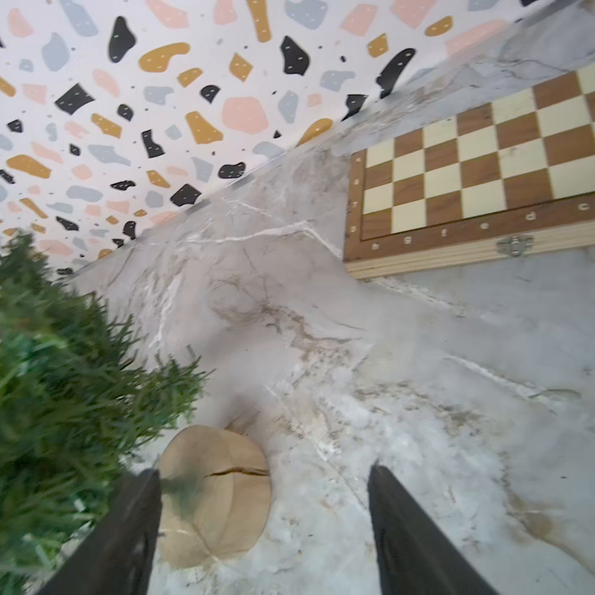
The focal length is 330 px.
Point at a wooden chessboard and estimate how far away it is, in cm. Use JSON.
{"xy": [570, 164], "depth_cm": 21.7}
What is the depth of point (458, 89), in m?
0.331
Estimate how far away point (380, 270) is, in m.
0.289
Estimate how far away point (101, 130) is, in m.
0.474
